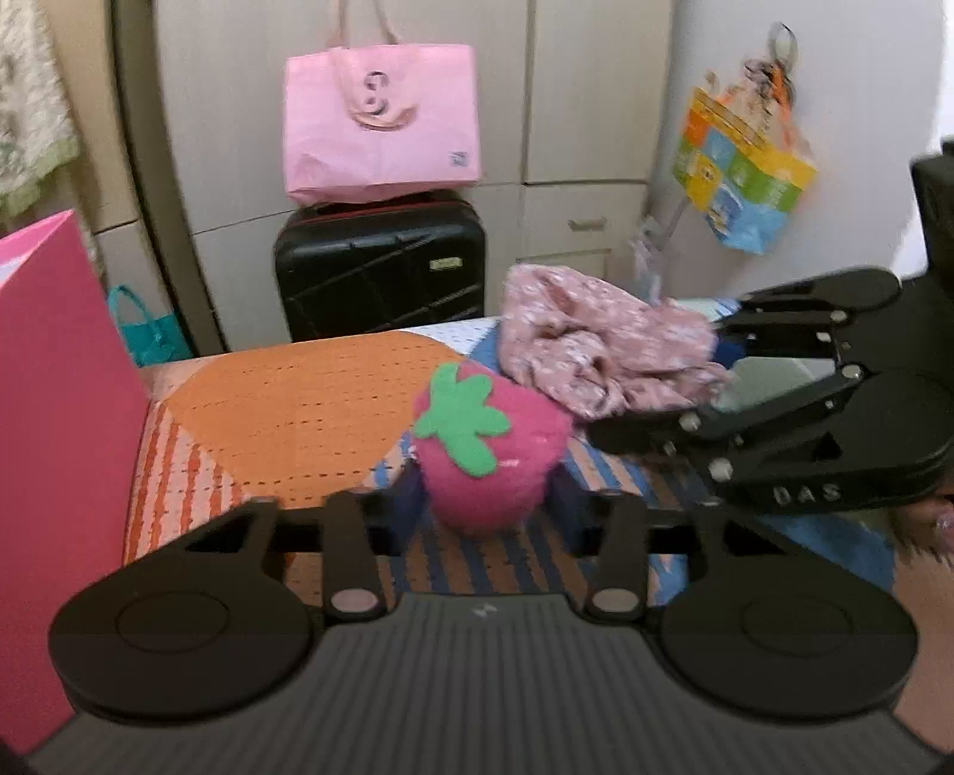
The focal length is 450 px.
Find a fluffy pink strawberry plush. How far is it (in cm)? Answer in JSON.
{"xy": [488, 437], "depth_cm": 13.8}
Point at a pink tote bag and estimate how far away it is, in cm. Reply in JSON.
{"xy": [379, 122], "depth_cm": 60.4}
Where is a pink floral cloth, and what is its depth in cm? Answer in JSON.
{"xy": [604, 353], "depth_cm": 17.6}
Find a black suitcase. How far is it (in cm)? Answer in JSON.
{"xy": [402, 262], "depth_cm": 66.1}
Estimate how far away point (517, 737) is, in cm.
3.6
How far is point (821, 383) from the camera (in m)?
0.117
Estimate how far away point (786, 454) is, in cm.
10.3
